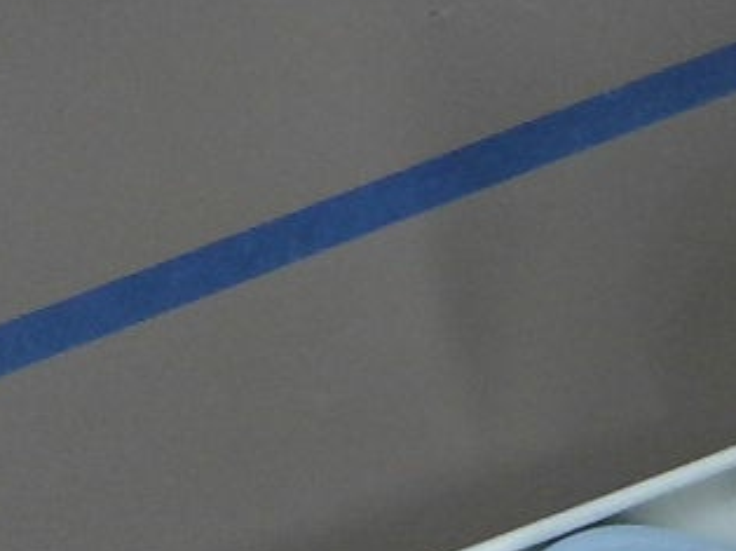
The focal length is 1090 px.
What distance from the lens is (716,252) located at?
226 mm

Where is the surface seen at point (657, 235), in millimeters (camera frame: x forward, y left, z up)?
(226, -60, 8)

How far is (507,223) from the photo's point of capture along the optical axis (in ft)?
0.742

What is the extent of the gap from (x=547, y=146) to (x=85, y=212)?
0.318 ft

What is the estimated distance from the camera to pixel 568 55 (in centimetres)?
22.8

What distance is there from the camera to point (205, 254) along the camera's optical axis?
225mm

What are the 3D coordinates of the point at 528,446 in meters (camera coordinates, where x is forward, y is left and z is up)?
(0.224, -0.033, -0.035)

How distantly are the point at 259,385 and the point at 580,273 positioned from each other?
7.0 centimetres

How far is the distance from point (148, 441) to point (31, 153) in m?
0.064

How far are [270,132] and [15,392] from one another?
0.074 metres

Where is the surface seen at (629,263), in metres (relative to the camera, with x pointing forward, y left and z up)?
(0.226, -0.054, 0.002)

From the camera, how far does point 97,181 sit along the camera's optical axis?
226 millimetres

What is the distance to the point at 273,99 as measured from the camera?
0.227 meters

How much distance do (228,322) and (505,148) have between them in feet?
0.222

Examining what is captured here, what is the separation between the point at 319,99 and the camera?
227mm

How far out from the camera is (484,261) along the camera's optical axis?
22.6 cm

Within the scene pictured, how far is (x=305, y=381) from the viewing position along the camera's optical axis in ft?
0.736

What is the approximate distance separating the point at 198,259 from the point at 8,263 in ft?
0.127
